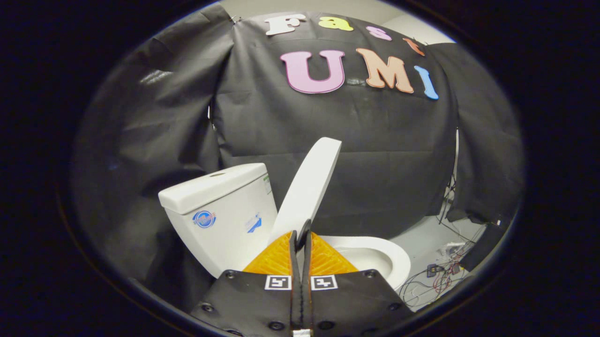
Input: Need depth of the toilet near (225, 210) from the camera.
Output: 28.0 cm
